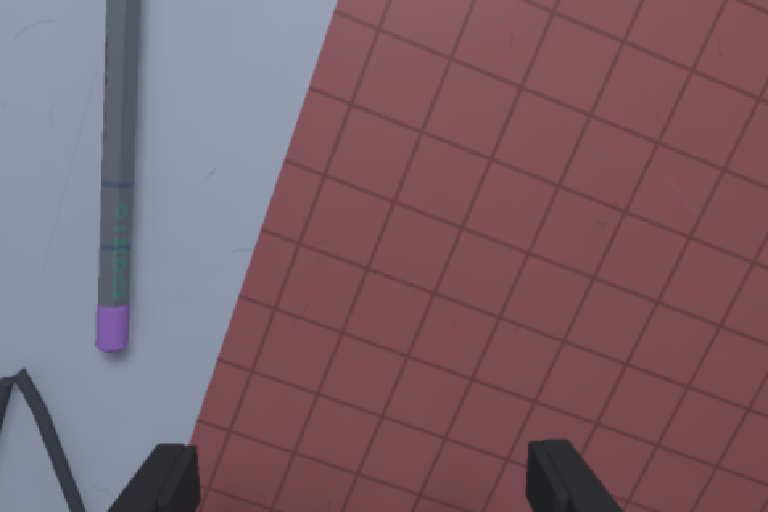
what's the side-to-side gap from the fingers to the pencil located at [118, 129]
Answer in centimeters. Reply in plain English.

The horizontal offset in the image from the tool tip to the pencil located at [118, 129] is 6 centimeters to the left.

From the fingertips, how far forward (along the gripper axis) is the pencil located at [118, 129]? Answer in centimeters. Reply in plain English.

The remaining forward travel before the fingers are even with the pencil located at [118, 129] is 6 centimeters.

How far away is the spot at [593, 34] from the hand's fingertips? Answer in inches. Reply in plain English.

The spot at [593, 34] sits 5 inches from the gripper's fingertips.

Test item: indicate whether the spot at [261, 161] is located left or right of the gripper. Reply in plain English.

To grasp the spot at [261, 161], the jaws have to slide left.

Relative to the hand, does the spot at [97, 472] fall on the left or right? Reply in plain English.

The spot at [97, 472] lies to the gripper's left.

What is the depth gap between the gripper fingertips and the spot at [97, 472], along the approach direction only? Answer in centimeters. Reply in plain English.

Along where the gripper points, the separation between its tips and the spot at [97, 472] is 6 centimeters.

